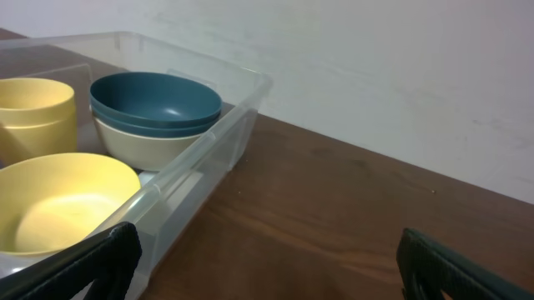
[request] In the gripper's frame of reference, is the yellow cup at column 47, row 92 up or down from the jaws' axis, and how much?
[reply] Up by 0.8 cm
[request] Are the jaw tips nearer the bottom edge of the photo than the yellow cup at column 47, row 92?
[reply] Yes
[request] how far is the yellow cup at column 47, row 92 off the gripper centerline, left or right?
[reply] Left by 23.0 cm
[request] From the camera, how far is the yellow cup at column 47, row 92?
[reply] 28.2 cm
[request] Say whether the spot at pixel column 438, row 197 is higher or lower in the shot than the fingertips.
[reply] Higher
